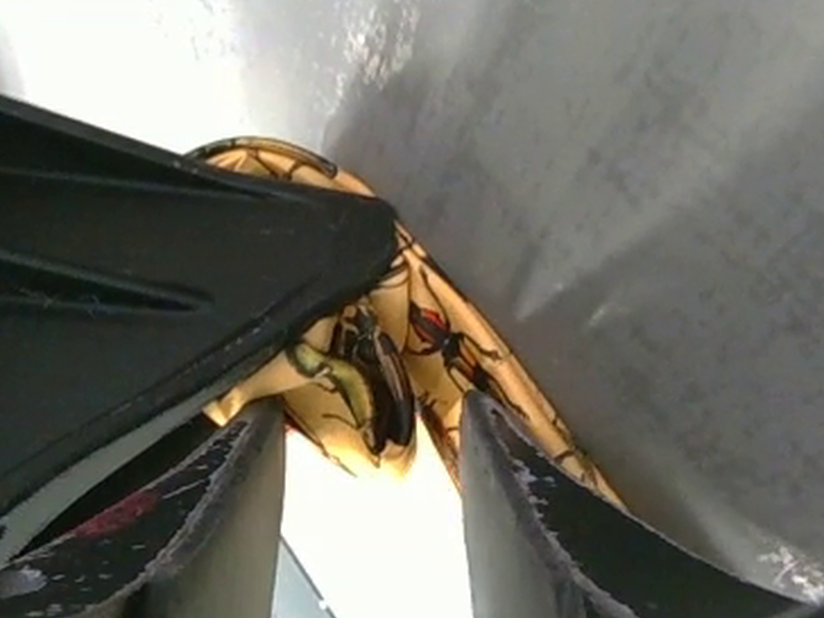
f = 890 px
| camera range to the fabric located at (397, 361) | 14.4 centimetres |
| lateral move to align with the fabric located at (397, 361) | Right: 0.4 centimetres |
